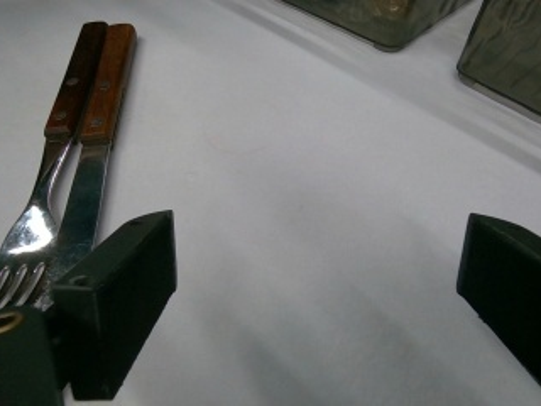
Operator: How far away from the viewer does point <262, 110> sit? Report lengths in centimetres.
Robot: roughly 18.5 centimetres
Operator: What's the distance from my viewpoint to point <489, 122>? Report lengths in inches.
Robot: roughly 6.7 inches
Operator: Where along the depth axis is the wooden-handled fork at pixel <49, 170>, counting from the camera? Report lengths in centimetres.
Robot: roughly 16.5 centimetres
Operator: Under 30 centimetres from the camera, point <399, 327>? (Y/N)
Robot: Y
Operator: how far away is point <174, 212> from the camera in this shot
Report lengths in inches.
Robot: roughly 6.0 inches
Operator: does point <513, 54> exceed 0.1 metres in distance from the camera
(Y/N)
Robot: Y
